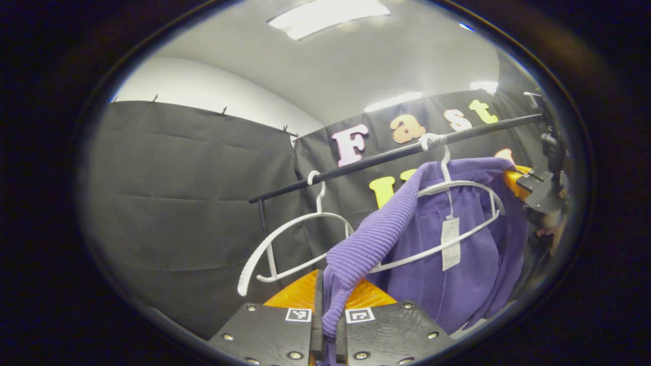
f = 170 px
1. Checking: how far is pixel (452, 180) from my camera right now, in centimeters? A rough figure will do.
About 20 centimeters.
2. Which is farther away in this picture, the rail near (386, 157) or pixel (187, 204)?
Pixel (187, 204).
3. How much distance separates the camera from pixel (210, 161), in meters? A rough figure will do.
About 0.79 meters.
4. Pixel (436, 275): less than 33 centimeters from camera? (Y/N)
Y.
